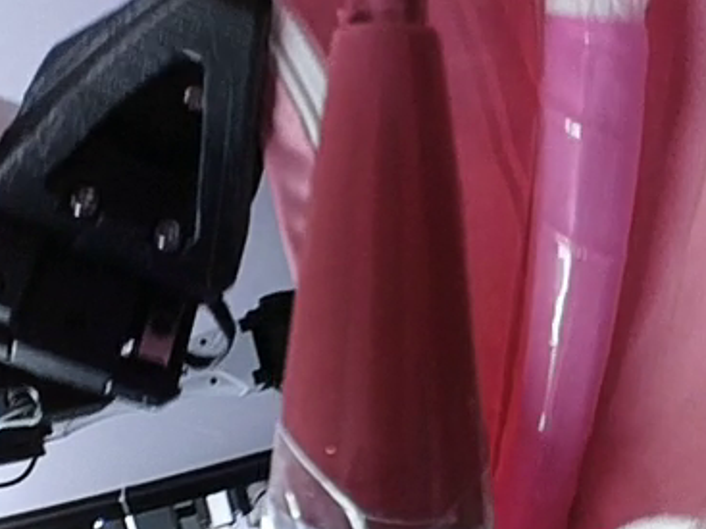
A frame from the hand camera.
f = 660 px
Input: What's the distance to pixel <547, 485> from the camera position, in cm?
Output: 11.8 cm
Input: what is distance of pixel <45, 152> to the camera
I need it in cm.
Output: 12.6 cm
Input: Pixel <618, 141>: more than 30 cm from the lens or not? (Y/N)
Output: N
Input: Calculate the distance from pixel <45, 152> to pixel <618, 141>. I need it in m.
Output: 0.111 m
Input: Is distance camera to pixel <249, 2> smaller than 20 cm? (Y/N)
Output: Y
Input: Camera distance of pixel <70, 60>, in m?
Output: 0.130 m
